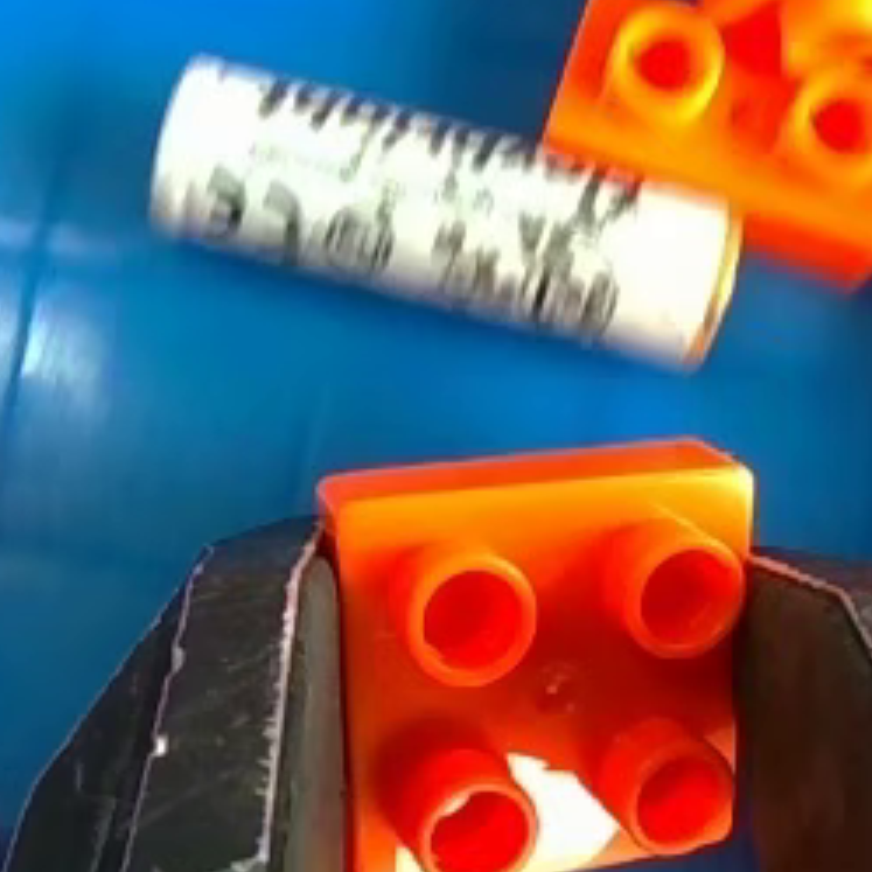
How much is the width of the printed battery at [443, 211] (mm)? 14
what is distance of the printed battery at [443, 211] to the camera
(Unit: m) 0.106
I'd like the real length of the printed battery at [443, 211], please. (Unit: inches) 1.8
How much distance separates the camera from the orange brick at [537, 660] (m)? 0.105
